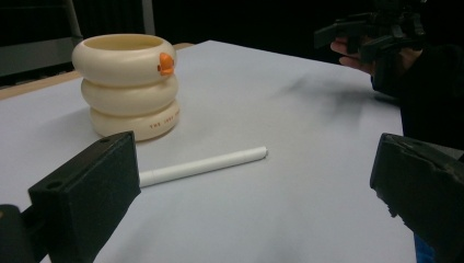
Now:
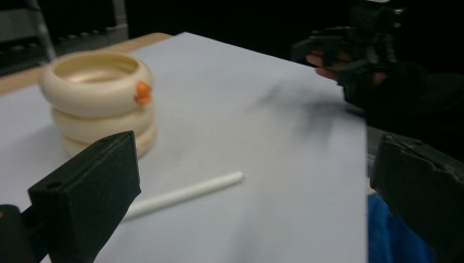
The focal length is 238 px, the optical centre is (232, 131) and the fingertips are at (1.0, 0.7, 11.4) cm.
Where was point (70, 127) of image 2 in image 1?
[98, 99]
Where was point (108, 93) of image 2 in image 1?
[134, 61]
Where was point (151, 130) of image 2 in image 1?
[174, 108]
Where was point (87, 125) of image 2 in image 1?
[114, 95]
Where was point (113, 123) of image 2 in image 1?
[138, 94]
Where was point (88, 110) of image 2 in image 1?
[114, 76]
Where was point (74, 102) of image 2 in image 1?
[102, 68]
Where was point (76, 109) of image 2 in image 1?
[103, 76]
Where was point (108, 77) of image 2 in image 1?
[134, 49]
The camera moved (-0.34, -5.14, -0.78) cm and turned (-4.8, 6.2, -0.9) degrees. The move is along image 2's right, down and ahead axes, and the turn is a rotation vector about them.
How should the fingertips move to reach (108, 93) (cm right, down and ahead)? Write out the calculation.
Match in image 1: (134, 61)
Lens distortion: small
Corrected for the turn = (134, 61) rotated by (4.8, -6.2, 0.9) degrees = (100, 32)
Parallax in y = 32 - 93 = -61 px
Pixels from centre = 32 - 131 = -99 px
Depth = (focal length · move down - pixels from centre · move ahead) / parallax = (238 · (-5.14) - (-99) · (-0.78)) / (-61) = (-1223.32 - 77.22) / (-61) = -1300.54 / (-61) = 21.3 cm
Right of the camera = (x - centre x) · depth / focal length = (108 - 232) · 21.3 / 238 = -11.1 cm
Down from the camera = (y - centre y) · depth / focal length = (93 - 131) · 21.3 / 238 = -3.4 cm
Offset = (right, down, depth) - fingertips = (-11.1, -3.4, 21.3) - (1.0, 0.7, 11.4) = (-12.1, -4.1, 9.9) cm
Is that point where the fingertips would close? no
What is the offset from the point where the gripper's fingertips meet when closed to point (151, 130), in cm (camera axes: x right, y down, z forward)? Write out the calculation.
Match in image 1: (174, 108)
Lens distortion: small
Corrected for the turn = (174, 108) rotated by (4.8, -6.2, 0.9) degrees = (146, 85)
Parallax in y = 85 - 130 = -45 px
Pixels from centre = 85 - 131 = -46 px
Depth = (focal length · move down - pixels from centre · move ahead) / parallax = (238 · (-5.14) - (-46) · (-0.78)) / (-45) = (-1223.32 - 35.88) / (-45) = -1259.2 / (-45) = 28.0 cm
Right of the camera = (x - centre x) · depth / focal length = (151 - 232) · 28.0 / 238 = -9.5 cm
Down from the camera = (y - centre y) · depth / focal length = (130 - 131) · 28.0 / 238 = -0.1 cm
Offset = (right, down, depth) - fingertips = (-9.5, -0.1, 28.0) - (1.0, 0.7, 11.4) = (-10.5, -0.8, 16.6) cm
Is that point where the fingertips would close? no
